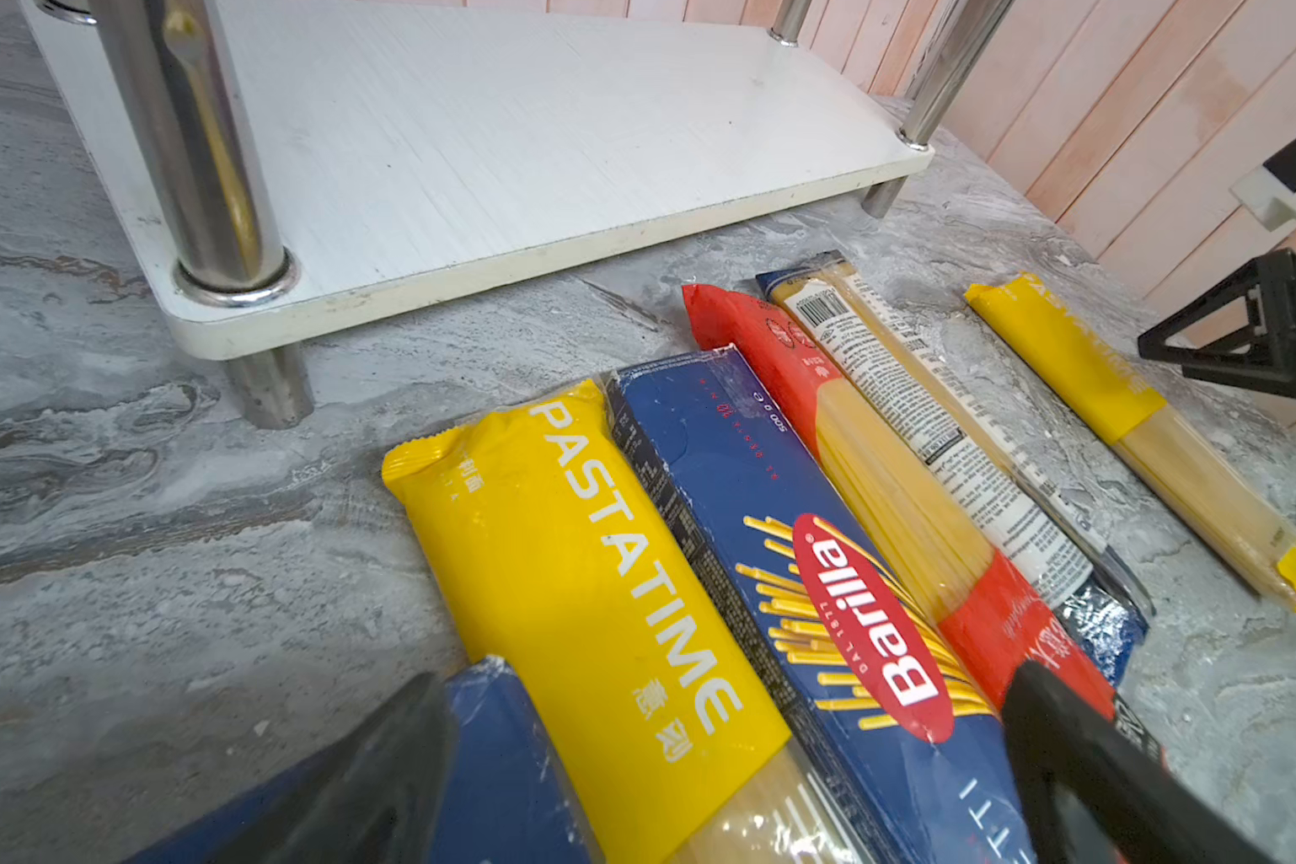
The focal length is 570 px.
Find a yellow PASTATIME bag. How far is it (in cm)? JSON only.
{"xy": [570, 587], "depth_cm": 18.8}
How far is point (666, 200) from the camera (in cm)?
29.0
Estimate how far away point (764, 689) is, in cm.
19.5
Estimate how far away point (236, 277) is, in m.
0.168
